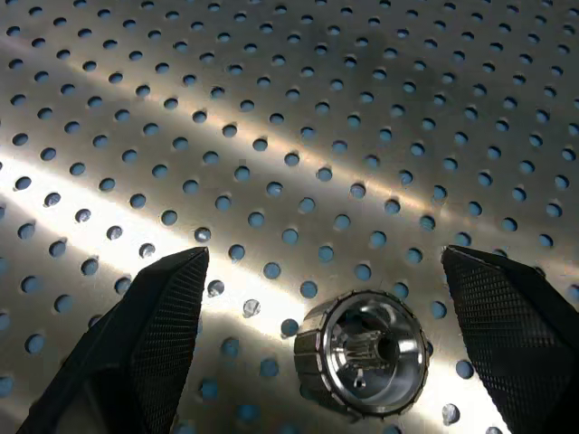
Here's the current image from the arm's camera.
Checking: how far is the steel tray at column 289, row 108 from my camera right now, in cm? 18.3 cm, roughly.
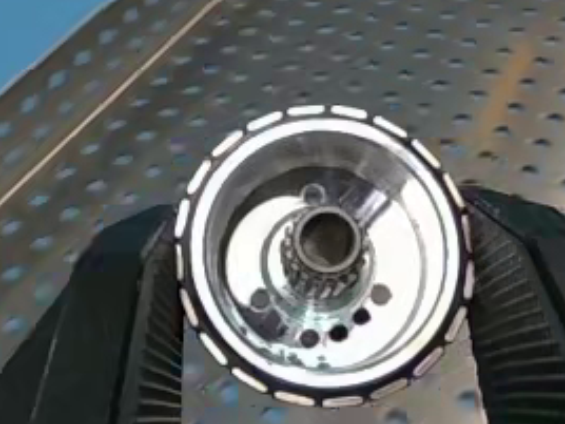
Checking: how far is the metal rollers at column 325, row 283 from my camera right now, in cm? 9.5 cm, roughly.
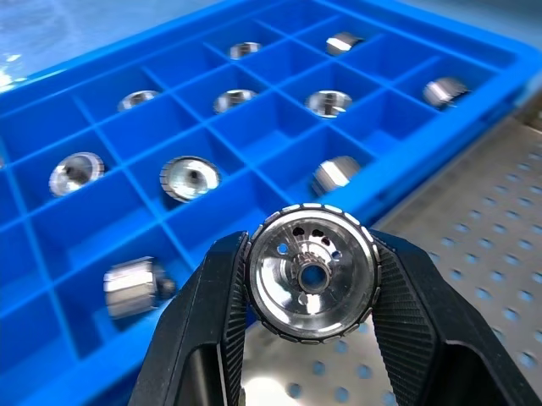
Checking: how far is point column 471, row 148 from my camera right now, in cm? 22.6 cm, roughly.
